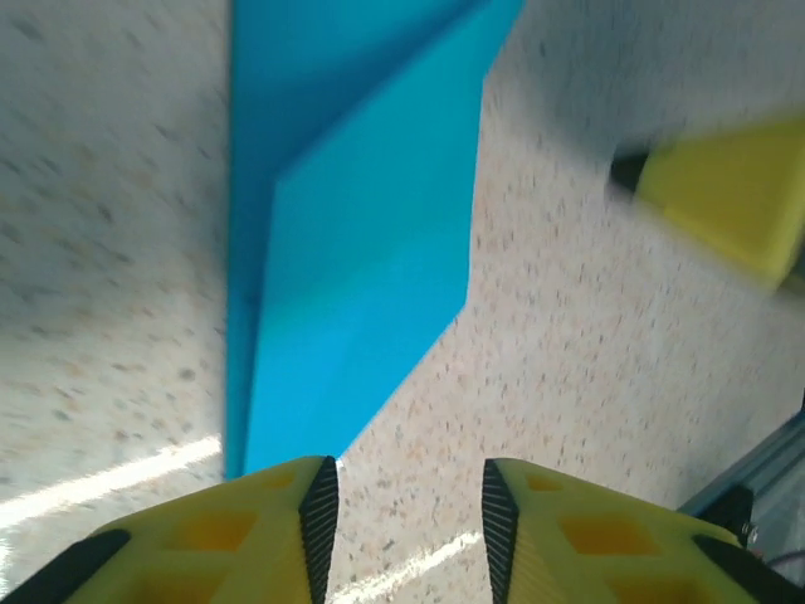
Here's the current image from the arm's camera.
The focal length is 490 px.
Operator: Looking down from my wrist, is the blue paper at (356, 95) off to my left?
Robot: Yep
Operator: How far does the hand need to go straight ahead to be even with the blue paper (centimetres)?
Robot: The blue paper is 10.1 centimetres ahead.
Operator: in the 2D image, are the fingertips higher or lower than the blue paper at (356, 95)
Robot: In the 2D image, the fingertips appear lower than the blue paper at (356, 95).
